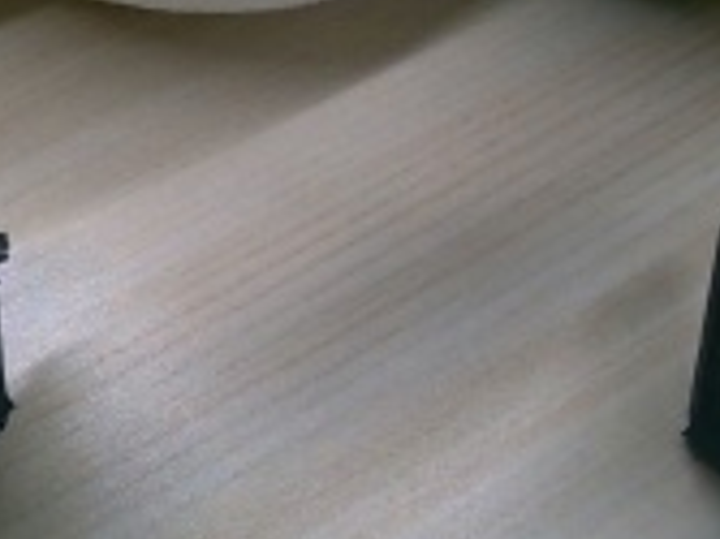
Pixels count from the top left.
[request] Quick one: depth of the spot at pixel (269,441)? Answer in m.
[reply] About 0.10 metres.
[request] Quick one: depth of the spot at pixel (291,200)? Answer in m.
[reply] About 0.12 metres.
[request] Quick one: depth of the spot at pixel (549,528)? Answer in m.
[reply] About 0.10 metres.
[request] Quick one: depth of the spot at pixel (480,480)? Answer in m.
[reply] About 0.10 metres.
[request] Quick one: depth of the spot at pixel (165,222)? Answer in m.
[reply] About 0.11 metres.
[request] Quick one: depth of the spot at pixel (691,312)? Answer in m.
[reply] About 0.12 metres.
